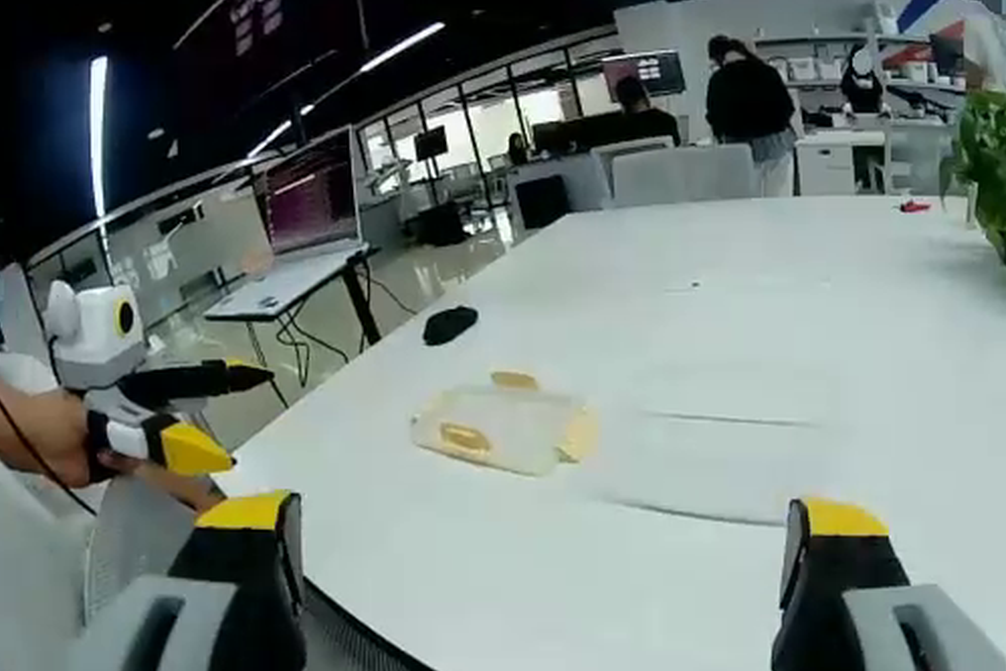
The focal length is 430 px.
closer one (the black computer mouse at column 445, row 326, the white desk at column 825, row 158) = black computer mouse
